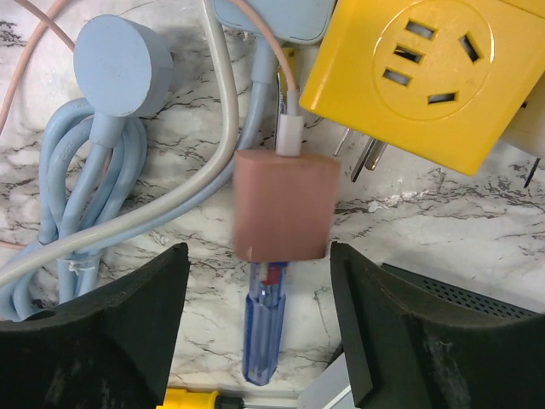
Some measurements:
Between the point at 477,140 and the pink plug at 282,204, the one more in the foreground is the point at 477,140.
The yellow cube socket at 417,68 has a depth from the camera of 9.0 cm.
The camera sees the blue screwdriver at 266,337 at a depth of 17.9 cm.
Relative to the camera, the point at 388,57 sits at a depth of 9.0 cm.
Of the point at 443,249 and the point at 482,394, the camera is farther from the point at 443,249.
